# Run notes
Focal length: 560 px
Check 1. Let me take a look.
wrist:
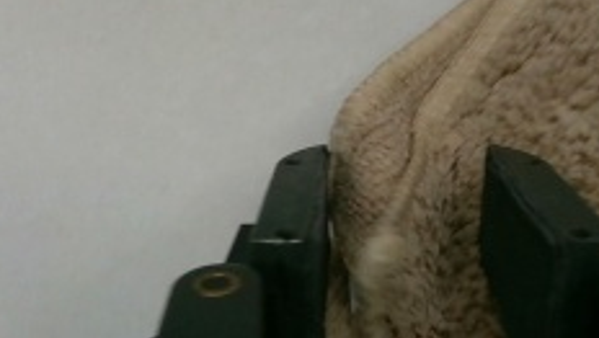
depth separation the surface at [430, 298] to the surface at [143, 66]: 0.049 m
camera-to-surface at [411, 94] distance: 0.112 m
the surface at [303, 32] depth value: 0.141 m
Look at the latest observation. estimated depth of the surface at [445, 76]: 0.112 m
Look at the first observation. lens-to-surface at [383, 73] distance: 0.113 m
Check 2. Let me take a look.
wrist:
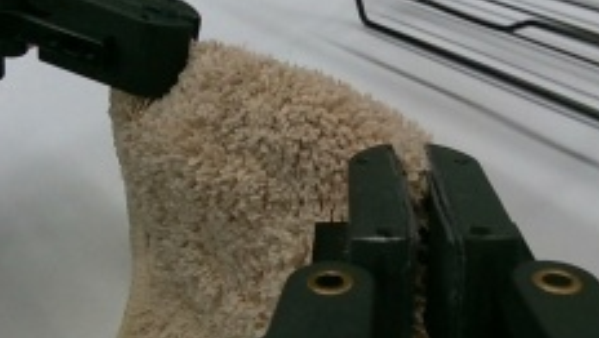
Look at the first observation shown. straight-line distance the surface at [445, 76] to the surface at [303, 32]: 0.044 m
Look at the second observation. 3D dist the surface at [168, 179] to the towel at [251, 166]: 0.031 m
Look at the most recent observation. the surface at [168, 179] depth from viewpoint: 0.158 m
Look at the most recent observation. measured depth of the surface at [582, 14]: 0.310 m
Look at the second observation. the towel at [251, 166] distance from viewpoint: 0.139 m
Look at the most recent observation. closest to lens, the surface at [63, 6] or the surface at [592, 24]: the surface at [63, 6]
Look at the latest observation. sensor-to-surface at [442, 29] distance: 0.335 m
